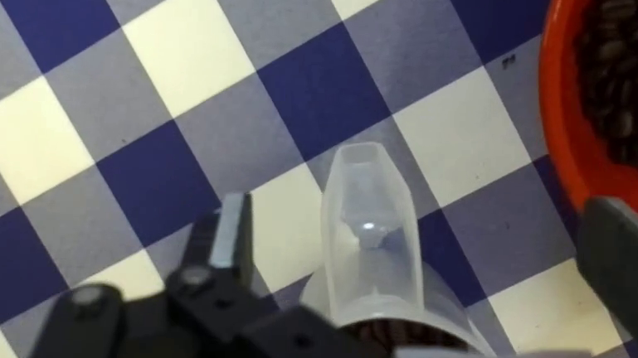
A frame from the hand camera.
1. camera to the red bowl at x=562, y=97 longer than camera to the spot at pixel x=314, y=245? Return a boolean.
False
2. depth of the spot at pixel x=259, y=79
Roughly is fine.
25 centimetres
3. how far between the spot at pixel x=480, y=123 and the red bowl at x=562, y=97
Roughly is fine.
5 centimetres
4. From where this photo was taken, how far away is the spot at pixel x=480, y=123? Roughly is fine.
24 centimetres
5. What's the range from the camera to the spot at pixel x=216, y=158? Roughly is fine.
25 centimetres
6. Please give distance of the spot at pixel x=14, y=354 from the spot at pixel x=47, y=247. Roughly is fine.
6 centimetres
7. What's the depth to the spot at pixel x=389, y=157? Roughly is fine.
25 centimetres
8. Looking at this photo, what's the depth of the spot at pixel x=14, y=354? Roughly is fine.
28 centimetres
